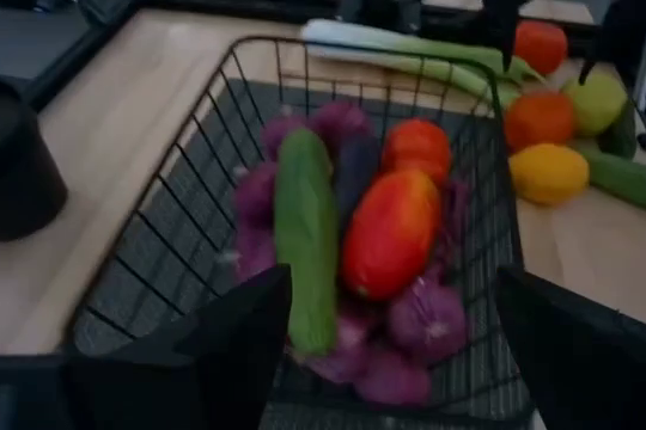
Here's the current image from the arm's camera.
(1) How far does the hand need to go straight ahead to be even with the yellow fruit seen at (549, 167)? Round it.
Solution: About 27 centimeters.
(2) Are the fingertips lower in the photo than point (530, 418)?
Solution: No.
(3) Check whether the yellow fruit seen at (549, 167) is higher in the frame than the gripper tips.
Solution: Yes.
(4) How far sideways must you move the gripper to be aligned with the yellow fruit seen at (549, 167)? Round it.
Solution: Right: 17 centimeters.
